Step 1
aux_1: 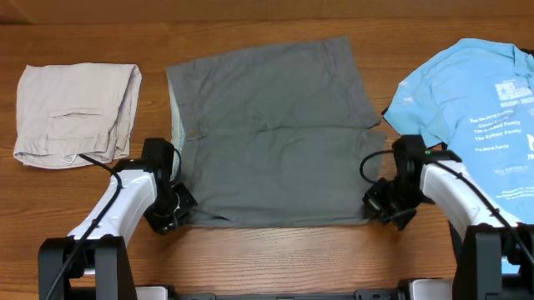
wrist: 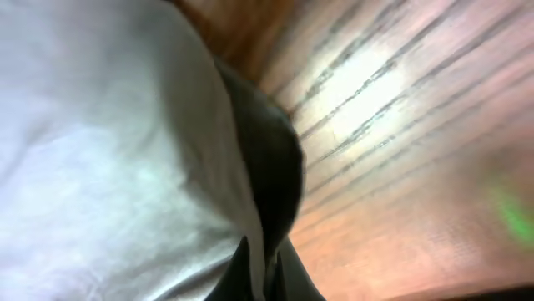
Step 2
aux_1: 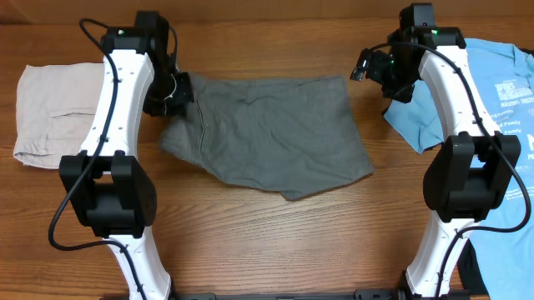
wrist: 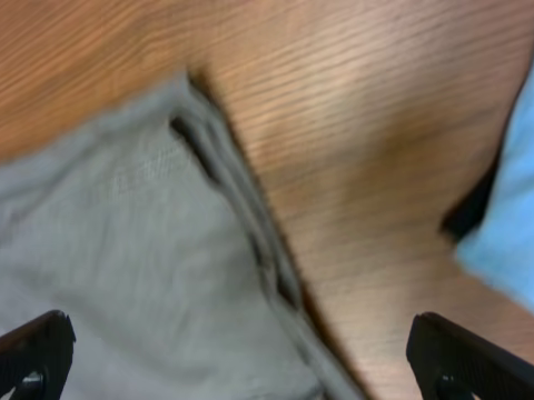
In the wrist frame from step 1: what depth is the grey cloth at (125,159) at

Roughly 10.0 cm from the viewpoint.

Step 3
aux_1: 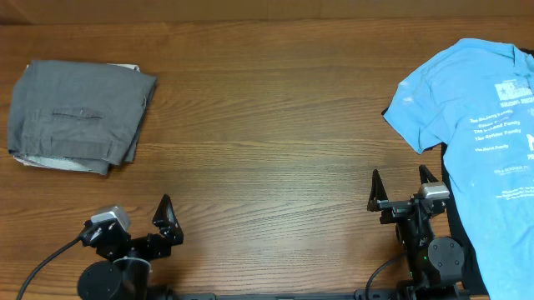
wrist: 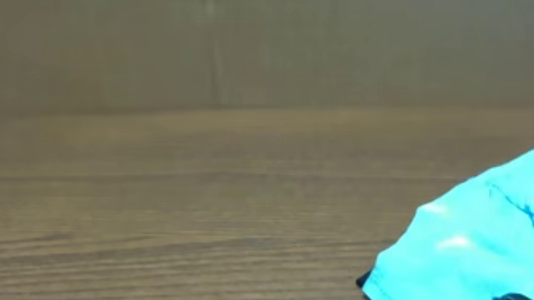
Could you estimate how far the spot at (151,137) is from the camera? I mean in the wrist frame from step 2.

About 20.9 cm from the camera.

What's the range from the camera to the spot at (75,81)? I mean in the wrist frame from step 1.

Maybe 7.9 cm.

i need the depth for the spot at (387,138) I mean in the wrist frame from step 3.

About 54.7 cm from the camera.

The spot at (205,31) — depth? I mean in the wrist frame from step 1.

Its depth is about 6.9 cm.

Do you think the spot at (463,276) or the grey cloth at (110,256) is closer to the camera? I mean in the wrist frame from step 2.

The spot at (463,276) is the nearer one.

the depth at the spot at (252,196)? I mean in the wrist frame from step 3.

I'd estimate 46.3 cm.

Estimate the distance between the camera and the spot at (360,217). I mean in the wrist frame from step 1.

Somewhere near 12.1 cm.

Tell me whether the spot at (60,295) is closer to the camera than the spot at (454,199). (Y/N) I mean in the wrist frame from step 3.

Y

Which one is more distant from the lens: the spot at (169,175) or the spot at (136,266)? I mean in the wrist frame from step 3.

The farther one is the spot at (169,175).

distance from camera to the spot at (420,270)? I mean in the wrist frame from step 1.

Close to 15.3 cm.

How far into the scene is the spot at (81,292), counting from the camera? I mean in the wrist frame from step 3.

That's 36.4 cm.

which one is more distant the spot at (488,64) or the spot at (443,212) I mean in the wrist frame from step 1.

My answer is the spot at (443,212).

